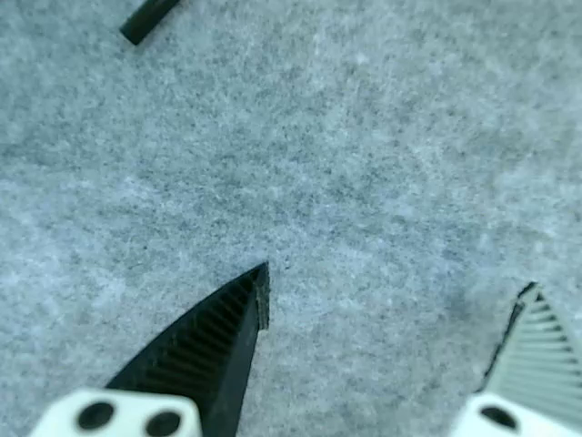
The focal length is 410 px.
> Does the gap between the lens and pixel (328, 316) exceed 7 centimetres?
Yes
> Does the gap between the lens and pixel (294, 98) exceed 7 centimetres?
Yes
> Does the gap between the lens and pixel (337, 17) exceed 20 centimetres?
No
